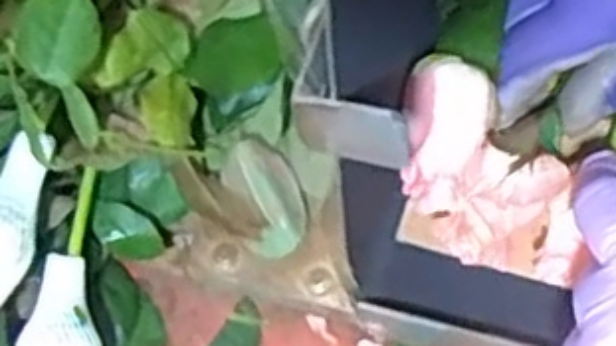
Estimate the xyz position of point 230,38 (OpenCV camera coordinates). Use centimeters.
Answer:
(-3.1, -5.4, 46.3)

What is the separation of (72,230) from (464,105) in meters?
0.16

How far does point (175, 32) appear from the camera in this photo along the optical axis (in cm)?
44.8

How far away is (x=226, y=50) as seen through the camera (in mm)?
459

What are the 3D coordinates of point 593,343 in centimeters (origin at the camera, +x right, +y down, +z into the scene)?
(8.7, 5.2, 33.9)

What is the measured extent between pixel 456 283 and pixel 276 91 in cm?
10.8

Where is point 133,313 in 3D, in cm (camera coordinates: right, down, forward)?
(-7.0, 5.7, 46.1)

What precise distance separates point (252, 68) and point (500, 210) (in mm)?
121

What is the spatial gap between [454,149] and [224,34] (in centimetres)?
11.8

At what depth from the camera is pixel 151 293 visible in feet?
1.53

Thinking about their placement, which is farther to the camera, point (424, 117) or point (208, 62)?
point (208, 62)

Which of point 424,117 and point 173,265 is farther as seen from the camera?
point 173,265

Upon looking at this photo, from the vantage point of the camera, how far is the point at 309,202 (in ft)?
1.46

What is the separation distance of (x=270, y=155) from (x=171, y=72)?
52 mm

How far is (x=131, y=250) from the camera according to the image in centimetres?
45.8

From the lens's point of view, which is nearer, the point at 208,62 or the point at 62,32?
the point at 62,32

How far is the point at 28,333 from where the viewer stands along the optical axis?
1.409 ft

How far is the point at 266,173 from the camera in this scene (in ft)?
1.44

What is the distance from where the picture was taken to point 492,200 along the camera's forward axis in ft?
1.31

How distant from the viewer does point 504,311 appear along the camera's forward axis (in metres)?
0.42

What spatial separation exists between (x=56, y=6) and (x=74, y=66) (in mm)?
22
